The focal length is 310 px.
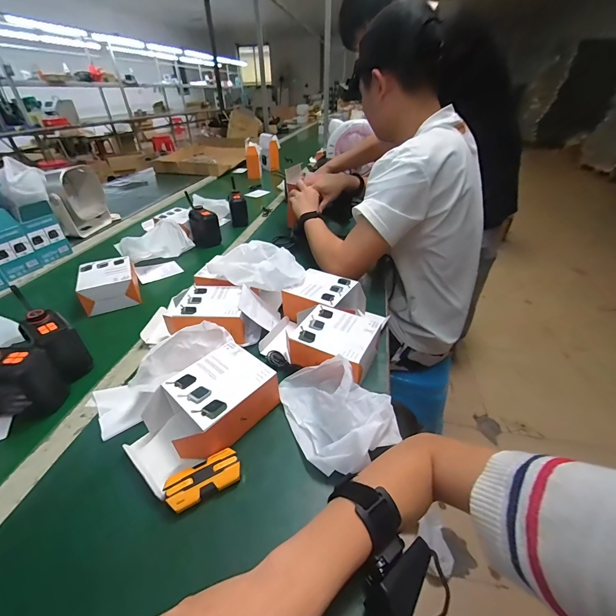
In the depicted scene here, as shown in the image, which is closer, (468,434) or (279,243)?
(279,243)

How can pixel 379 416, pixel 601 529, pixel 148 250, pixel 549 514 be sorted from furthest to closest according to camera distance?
1. pixel 148 250
2. pixel 379 416
3. pixel 549 514
4. pixel 601 529

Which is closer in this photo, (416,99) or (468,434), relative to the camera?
(416,99)

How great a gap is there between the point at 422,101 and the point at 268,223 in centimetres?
54.3

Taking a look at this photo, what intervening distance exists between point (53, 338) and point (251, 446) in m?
0.334

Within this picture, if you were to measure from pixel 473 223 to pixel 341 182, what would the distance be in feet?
1.435

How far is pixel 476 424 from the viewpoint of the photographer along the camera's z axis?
1.251 m

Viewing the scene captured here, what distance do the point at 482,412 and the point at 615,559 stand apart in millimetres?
1370

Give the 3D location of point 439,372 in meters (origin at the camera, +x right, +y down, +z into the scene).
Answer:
(0.396, 0.195, 0.922)

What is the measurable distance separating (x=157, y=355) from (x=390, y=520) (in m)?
0.342

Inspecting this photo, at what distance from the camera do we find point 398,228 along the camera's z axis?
1.997 feet

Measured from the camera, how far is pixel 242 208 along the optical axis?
981mm

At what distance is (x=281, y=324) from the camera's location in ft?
1.829

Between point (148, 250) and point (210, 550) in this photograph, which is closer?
point (210, 550)

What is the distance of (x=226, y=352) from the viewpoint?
1.400ft

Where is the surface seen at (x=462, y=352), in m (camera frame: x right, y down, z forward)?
(0.776, 0.225, 1.545)

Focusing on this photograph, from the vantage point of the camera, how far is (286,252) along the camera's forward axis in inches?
24.38

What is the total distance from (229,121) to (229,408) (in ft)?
7.972

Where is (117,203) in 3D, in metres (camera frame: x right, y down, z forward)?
(-0.715, -0.392, 1.149)

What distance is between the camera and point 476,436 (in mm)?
1219

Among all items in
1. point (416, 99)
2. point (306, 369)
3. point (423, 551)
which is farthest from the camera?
point (416, 99)

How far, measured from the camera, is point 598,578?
15.2 cm

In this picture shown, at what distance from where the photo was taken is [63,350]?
0.457 m
